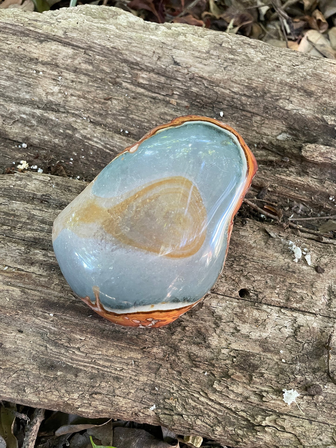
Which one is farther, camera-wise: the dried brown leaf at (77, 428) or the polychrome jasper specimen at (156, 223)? The dried brown leaf
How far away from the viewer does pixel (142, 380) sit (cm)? 23.9 cm
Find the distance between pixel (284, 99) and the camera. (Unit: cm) 27.2 cm
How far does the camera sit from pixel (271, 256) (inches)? 10.0 in
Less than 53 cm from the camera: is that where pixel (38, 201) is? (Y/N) Y
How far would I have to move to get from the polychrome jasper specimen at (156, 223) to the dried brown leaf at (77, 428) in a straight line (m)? 0.141 m
